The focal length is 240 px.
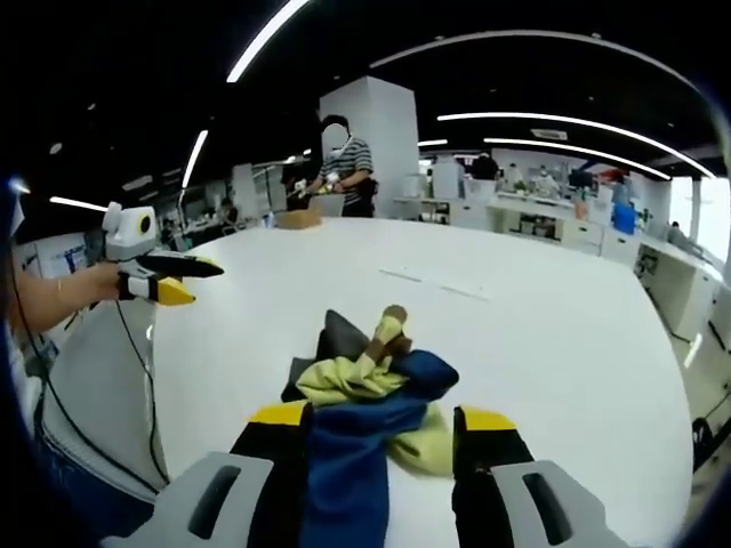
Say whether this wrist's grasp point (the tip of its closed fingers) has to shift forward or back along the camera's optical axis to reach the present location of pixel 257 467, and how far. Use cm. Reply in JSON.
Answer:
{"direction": "back", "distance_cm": 7.6}

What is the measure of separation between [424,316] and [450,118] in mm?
5689

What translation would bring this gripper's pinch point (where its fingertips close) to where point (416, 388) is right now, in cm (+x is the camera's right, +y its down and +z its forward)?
(2.3, 2.8, 7.0)

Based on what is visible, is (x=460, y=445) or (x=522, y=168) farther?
(x=522, y=168)

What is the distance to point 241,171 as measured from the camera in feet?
14.527

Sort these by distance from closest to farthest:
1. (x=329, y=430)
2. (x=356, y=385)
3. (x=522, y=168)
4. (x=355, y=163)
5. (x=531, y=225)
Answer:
(x=329, y=430) < (x=356, y=385) < (x=355, y=163) < (x=531, y=225) < (x=522, y=168)

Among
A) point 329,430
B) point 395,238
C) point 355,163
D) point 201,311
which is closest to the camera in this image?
point 329,430

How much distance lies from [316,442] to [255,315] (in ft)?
1.133

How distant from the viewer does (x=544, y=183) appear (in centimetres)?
401.9

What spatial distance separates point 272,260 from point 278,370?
578 mm

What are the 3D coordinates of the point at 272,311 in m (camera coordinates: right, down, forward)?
(-0.214, 0.037, 0.463)

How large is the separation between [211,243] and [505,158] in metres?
6.411

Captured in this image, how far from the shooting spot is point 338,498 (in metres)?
0.140

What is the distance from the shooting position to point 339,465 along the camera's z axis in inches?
6.12

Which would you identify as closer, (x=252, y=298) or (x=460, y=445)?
(x=460, y=445)

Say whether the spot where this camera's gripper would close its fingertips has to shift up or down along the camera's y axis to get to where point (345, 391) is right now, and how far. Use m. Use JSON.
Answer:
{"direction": "down", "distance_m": 0.035}

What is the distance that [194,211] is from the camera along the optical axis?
3957 millimetres

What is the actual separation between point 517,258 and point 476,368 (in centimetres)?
51.1

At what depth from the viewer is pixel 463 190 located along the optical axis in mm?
2284

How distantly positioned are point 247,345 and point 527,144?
22.878 feet

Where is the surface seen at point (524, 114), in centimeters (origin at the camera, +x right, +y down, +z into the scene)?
(289.0, -349.1, 308.5)

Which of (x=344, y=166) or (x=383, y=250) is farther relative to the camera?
(x=344, y=166)

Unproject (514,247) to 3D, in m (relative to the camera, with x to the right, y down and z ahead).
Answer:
(0.492, -0.164, 0.755)

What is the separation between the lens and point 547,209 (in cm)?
200.9

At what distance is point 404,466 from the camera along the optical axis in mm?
179

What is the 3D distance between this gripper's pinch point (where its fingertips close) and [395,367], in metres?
0.089

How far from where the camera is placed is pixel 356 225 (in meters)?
1.245
